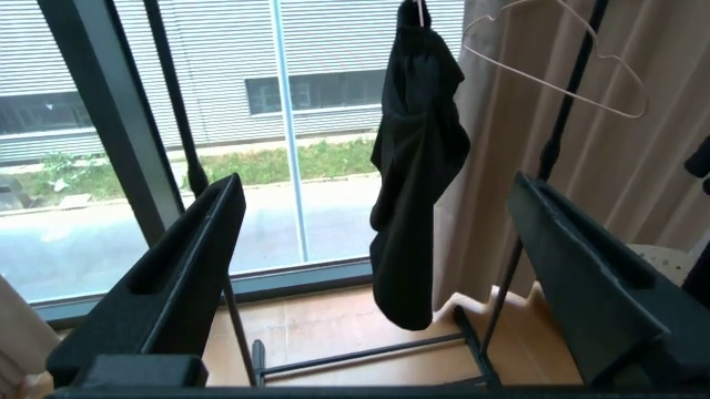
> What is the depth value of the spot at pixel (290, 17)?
The depth is 96.8 cm.
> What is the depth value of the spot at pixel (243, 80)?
The depth is 106.0 cm.
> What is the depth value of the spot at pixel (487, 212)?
The depth is 114.5 cm.
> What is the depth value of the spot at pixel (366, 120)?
The depth is 120.6 cm.
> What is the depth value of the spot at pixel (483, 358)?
The depth is 120.3 cm.
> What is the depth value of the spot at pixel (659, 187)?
The depth is 107.8 cm.
